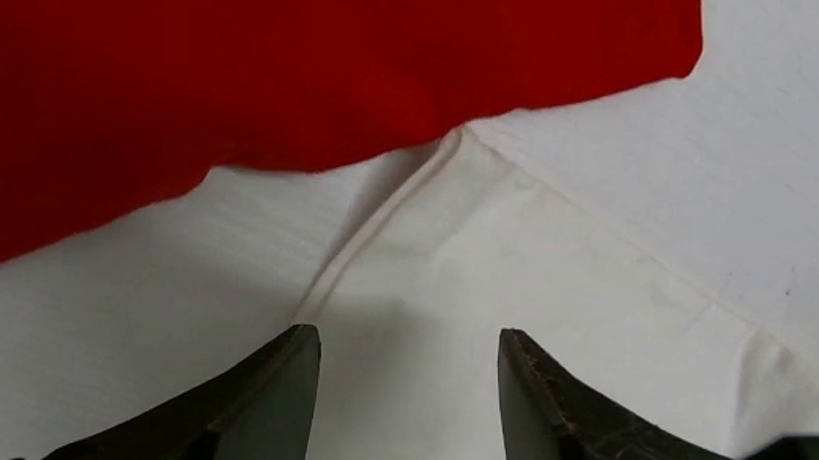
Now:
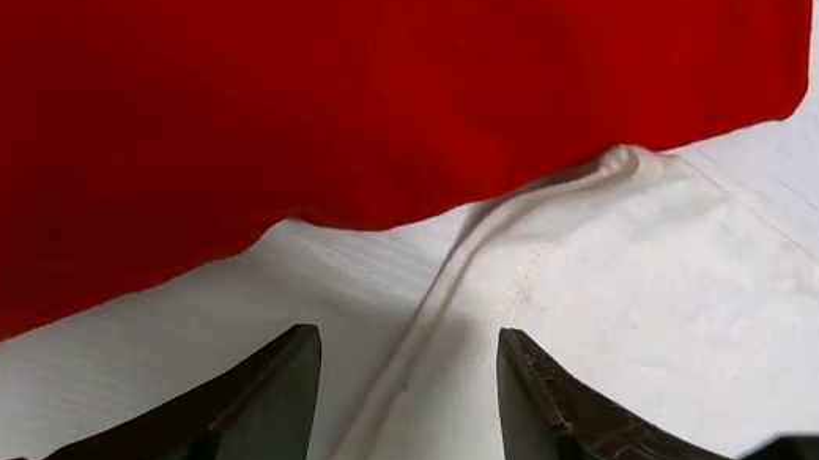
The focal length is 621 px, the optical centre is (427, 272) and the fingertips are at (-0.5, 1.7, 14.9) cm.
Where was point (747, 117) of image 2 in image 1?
[649, 75]
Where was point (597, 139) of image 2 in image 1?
[513, 93]
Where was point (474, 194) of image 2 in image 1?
[406, 141]
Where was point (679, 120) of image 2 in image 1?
[588, 77]
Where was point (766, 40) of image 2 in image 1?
[662, 3]
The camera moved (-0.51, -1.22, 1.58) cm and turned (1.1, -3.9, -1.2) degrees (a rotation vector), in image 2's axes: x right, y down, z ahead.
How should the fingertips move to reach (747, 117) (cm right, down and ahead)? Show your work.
Same point in image 1: (649, 75)
Lens distortion: small
With the camera's turn undone = (649, 75) rotated by (-1.1, 3.9, 1.2) degrees = (701, 88)
Shift in x = 701 − 747 = -46 px
Pixels from centre = 701 − 427 = 274 px
Depth = (focal length × move right − pixels from centre × move ahead) / shift = (621 × (-0.51) − 274 × 1.58) / (-46) = (-316.71 − 432.92) / (-46) = -749.63 / (-46) = 16.3 cm
Right of the camera = (x − centre x) × depth / focal length = (747 − 427) × 16.3 / 621 = 8.4 cm
Down from the camera = (y − centre y) × depth / focal length = (117 − 272) × 16.3 / 621 = -4.1 cm
From the fingertips = (right, down, depth) − fingertips = (8.4, -4.1, 16.3) − (-0.5, 1.7, 14.9) = (8.9, -5.8, 1.4) cm
Between the fingers? no
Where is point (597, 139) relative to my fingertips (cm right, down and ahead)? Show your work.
Same point in image 1: (513, 93)
Lens distortion: small
With the camera's turn undone = (513, 93) rotated by (-1.1, 3.9, 1.2) degrees = (560, 106)
Shift in x = 560 − 597 = -37 px
Pixels from centre = 560 − 427 = 133 px
Depth = (focal length × move right − pixels from centre × move ahead) / shift = (621 × (-0.51) − 133 × 1.58) / (-37) = (-316.71 − 210.14) / (-37) = -526.85 / (-37) = 14.2 cm
Right of the camera = (x − centre x) × depth / focal length = (597 − 427) × 14.2 / 621 = 3.9 cm
Down from the camera = (y − centre y) × depth / focal length = (139 − 272) × 14.2 / 621 = -3.0 cm
From the fingertips = (right, down, depth) − fingertips = (3.9, -3.0, 14.2) − (-0.5, 1.7, 14.9) = (4.4, -4.7, -0.7) cm
Between the fingers? no
